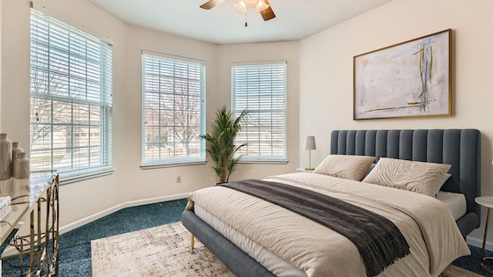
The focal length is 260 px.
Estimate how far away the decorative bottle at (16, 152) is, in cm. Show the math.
Opposite edges: (13, 141), (13, 161)
Physical span ≈ 13.2 cm
Apparent span = 161 - 141 = 20 px
Depth = focal length · physical span / apparent span = 260 · 13.2 / 20 = 171.6 cm
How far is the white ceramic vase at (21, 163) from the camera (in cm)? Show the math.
Opposite edges: (21, 151), (21, 179)
Physical span ≈ 18.7 cm
Apparent span = 179 - 151 = 28 px
Depth = focal length · physical span / apparent span = 260 · 18.7 / 28 = 173.6 cm
